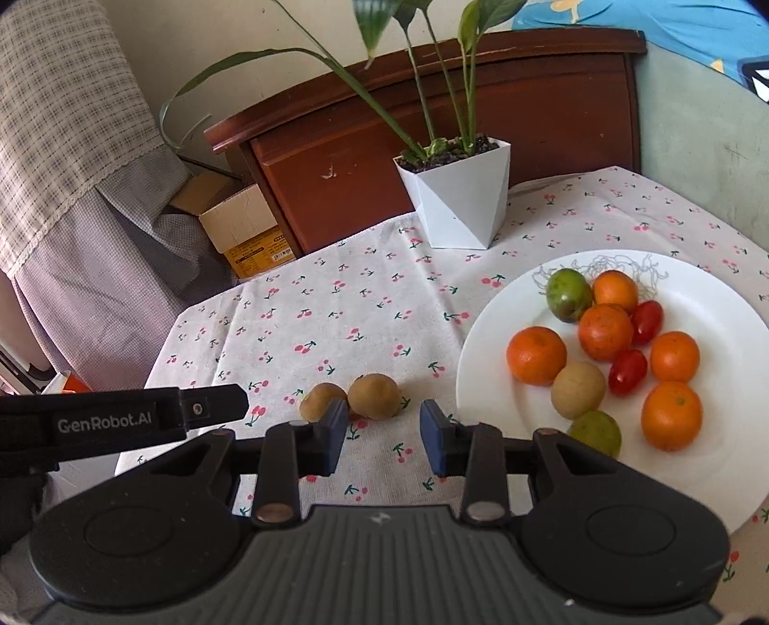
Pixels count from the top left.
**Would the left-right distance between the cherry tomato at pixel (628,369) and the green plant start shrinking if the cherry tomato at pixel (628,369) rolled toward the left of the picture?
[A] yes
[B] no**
A

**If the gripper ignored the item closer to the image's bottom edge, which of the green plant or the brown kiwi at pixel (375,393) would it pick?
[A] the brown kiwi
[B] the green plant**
B

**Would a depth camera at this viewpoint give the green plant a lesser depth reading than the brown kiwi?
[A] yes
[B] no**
A

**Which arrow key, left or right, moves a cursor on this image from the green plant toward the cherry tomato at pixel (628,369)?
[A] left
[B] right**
B

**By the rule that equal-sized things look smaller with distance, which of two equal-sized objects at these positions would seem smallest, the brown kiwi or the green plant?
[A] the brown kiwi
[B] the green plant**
A

